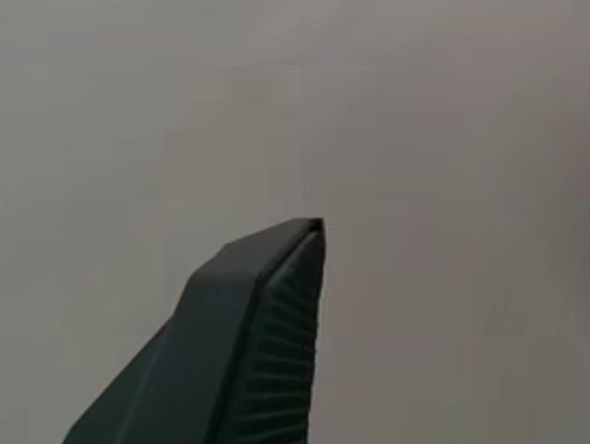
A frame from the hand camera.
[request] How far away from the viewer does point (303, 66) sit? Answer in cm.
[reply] 29.0 cm
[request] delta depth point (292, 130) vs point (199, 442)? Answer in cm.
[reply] 20.7 cm
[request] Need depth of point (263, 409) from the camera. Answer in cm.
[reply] 7.2 cm
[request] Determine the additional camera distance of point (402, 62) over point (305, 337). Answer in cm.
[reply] 18.9 cm
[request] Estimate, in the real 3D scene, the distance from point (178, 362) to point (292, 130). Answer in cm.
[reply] 20.5 cm
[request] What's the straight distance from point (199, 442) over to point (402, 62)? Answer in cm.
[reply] 22.9 cm
